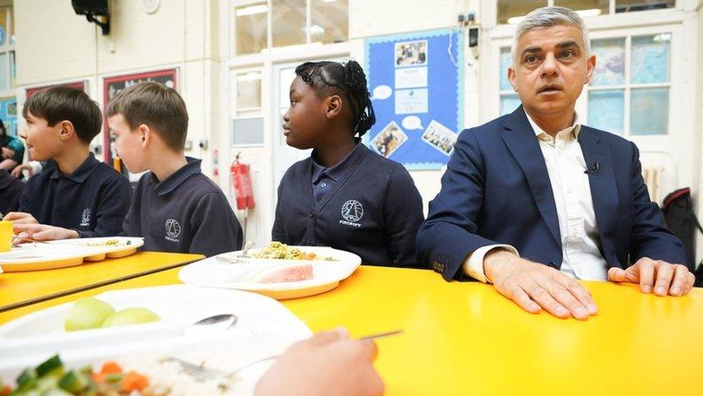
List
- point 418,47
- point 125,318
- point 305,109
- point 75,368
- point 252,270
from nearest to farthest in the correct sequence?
point 75,368 → point 125,318 → point 252,270 → point 305,109 → point 418,47

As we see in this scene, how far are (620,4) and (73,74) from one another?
5.84m

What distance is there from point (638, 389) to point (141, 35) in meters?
5.55

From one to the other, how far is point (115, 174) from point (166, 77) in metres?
2.94

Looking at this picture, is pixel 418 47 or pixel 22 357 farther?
pixel 418 47

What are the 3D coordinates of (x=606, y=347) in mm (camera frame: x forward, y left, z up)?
(590, -350, -205)

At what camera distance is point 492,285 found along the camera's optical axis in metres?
0.93

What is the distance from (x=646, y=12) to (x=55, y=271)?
13.6ft

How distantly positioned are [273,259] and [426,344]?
1.79ft

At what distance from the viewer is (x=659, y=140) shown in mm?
3355

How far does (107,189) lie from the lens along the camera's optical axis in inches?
82.1

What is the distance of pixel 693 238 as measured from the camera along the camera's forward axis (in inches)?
125

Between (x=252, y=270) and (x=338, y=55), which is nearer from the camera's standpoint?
(x=252, y=270)

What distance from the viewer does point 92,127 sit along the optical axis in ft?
7.28

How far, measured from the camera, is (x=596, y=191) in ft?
4.34

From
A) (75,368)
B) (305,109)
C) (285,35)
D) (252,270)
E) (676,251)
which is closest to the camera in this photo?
(75,368)

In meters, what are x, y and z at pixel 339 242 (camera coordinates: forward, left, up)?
(1.60, 0.05, -0.17)

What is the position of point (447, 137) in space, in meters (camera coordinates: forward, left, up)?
(3.68, -0.83, 0.52)

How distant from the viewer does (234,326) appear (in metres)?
0.59

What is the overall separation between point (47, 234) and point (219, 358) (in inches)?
57.3

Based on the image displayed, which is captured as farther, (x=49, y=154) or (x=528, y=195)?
(x=49, y=154)

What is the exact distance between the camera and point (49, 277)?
1031 mm

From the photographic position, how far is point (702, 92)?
3.15 m
